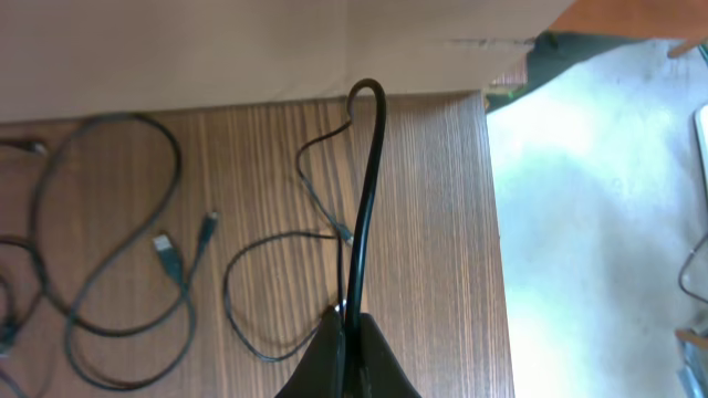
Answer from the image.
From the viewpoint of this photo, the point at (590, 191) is 1217 mm away.
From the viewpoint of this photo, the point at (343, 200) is 357 mm away.
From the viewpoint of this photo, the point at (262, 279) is 348 mm away.
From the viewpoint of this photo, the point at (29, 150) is 342 mm away.
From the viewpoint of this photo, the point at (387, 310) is 354 mm away.
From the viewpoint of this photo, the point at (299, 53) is 258 mm away.
